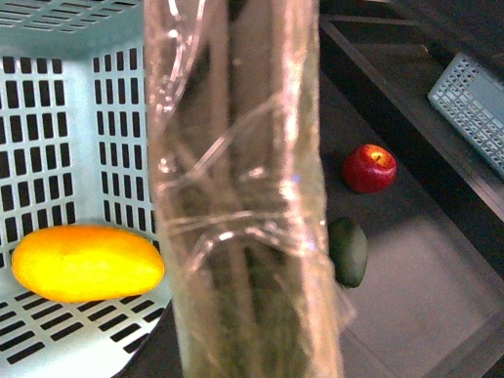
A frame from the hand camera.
1. How wide is the red apple at (368, 170), so I know how far to open the claw? Roughly is fine. Tell me briefly.
The breadth of the red apple at (368, 170) is about 3 inches.
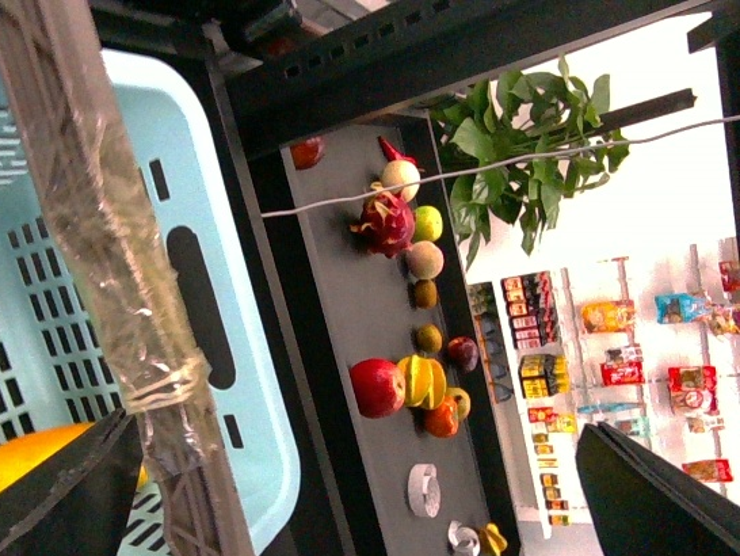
2. How wide is the dragon fruit at (385, 224), so I know how far to open the claw? Roughly is fine. Tell me briefly.
The breadth of the dragon fruit at (385, 224) is about 5 inches.
